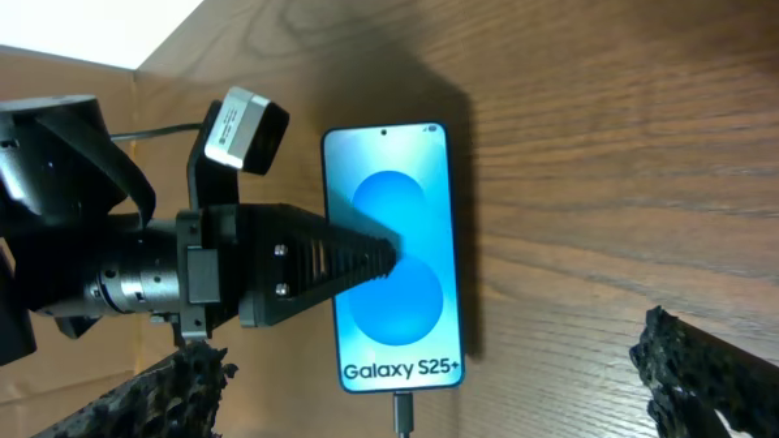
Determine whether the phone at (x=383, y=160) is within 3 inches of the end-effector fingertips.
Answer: no
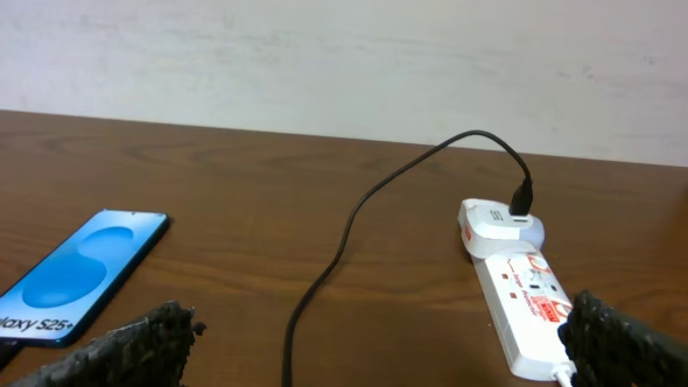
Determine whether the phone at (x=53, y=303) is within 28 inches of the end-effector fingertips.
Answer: yes
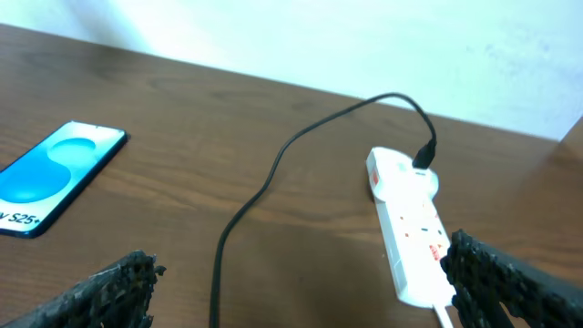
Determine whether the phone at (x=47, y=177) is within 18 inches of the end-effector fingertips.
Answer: yes
